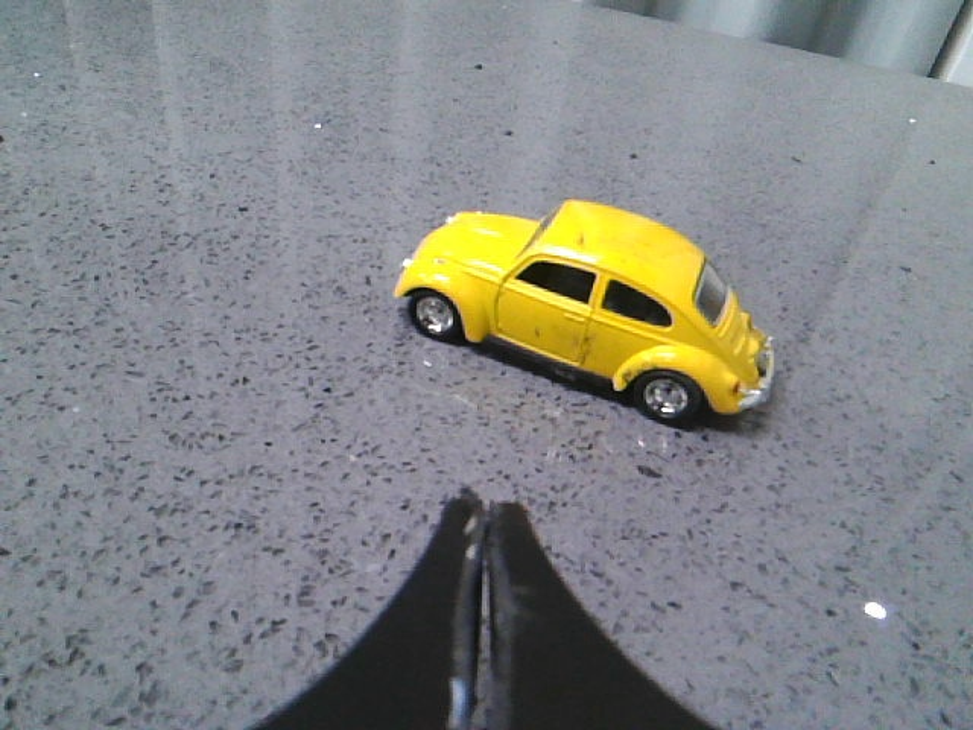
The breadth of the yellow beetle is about five centimetres.
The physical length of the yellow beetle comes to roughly eleven centimetres.
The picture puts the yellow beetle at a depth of nineteen centimetres.
